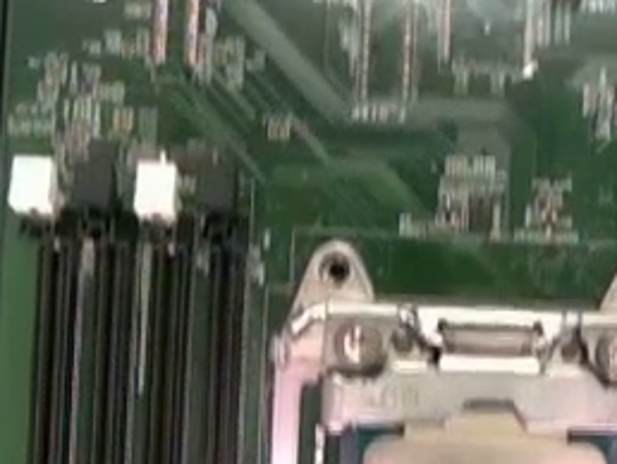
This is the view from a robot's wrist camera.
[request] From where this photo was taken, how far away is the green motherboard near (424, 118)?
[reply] Estimated at 6.8 inches.
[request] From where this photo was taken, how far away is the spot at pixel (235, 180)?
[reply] Estimated at 6.3 inches.
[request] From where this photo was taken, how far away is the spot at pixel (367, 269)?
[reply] Estimated at 6.8 inches.
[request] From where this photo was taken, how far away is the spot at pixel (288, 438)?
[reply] Estimated at 6.7 inches.
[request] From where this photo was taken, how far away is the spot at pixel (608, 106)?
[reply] Estimated at 6.7 inches.
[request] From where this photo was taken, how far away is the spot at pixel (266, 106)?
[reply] Estimated at 6.9 inches.
